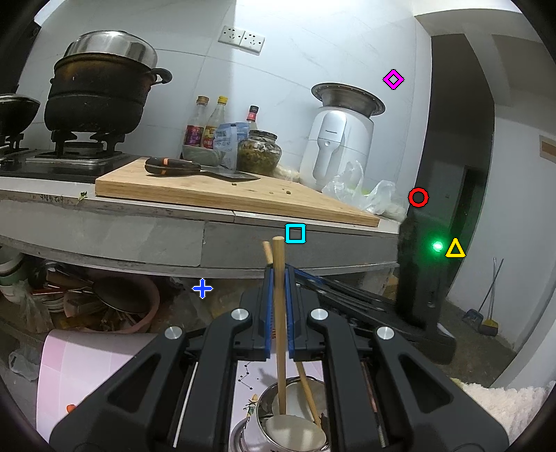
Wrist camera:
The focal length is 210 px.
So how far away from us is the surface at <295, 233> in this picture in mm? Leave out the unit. 274
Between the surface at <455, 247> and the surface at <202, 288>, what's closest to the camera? surface at <202, 288>
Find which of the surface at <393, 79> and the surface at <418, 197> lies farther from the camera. surface at <418, 197>
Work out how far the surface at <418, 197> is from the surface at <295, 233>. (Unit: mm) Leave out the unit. 4709
